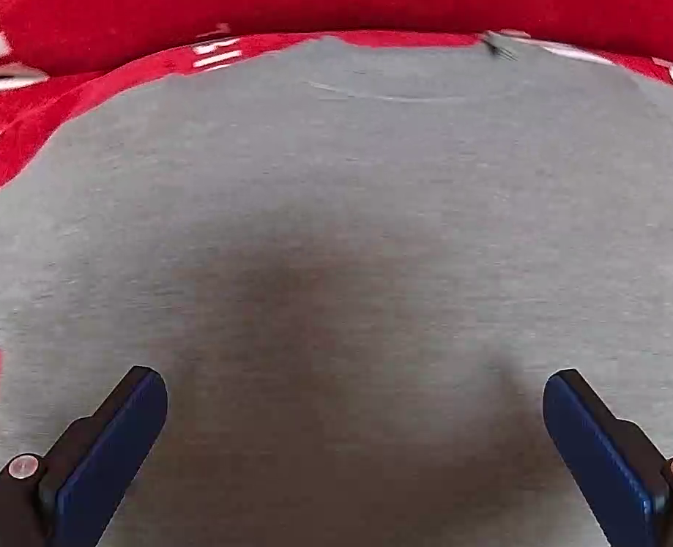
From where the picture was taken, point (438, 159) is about 0.20 m away.
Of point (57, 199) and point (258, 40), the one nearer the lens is point (57, 199).
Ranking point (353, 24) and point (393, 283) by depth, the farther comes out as point (353, 24).
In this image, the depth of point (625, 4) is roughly 0.27 m.
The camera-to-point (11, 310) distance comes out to 0.15 m.
